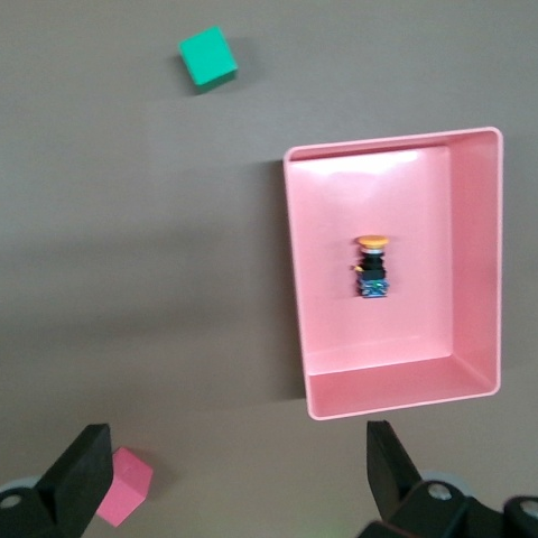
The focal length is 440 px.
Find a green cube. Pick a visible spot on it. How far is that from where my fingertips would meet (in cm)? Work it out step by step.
Where the fingertips would meet: pixel (239, 428), depth: about 16.4 cm
Green cube: pixel (206, 55), depth: about 47.7 cm
Forward = object depth - fingertip depth = 47.7 - 16.4 = 31.3 cm
Right of the fingertips: about -5.7 cm
Down from the fingertips: about -29.8 cm
Distance = sqrt(forward^2 + right^2 + down^2) = sqrt(31.3^2 + (-5.7)^2 + (-29.8)^2) = 43.6 cm
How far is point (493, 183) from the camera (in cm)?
49.4
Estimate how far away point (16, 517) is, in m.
0.097
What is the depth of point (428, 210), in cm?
58.0
